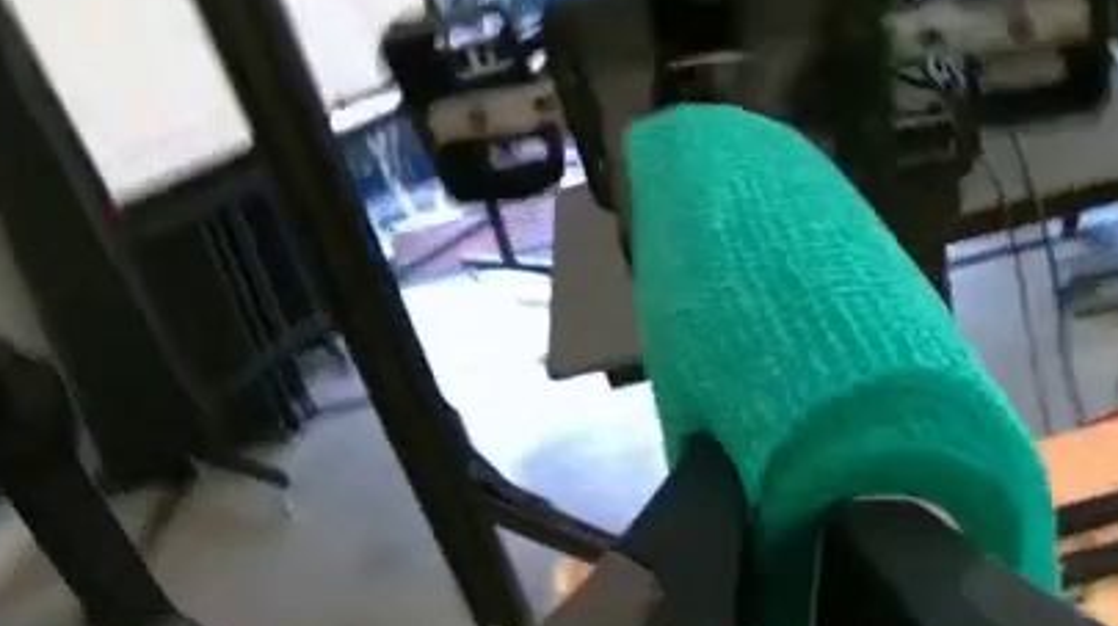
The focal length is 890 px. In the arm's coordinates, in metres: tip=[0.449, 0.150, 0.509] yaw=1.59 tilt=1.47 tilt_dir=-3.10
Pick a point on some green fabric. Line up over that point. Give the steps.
Green fabric: pixel (815, 365)
Going straight down, the gripper lands at: (778, 472)
Error right in the picture ≈ 0.007 m
Error up in the picture ≈ -0.008 m, after correcting for the viewing angle (in raw pixels, the point is above the landing spot)
Picture right, in the arm's axes = (cos(yaw), sin(yaw)) = (cos(1.59), sin(1.59)) = (-0.019, 1.000)
Picture up, in the arm's axes = (-sin(yaw), cos(yaw)) = (-1.000, -0.019)
Move = error right × picture right + error up × picture up = 0.007 × (-0.019, 1.000) + (-0.008) × (-1.000, -0.019) = (0.008, 0.007) m
Target = tip + move = (0.449, 0.150) + (0.008, 0.007) = (0.457, 0.157) m
Distance to move = √(0.008² + 0.007²) = 0.011 m
Lined up already (within 0.02 m)? 0.011 < 0.02, so yes
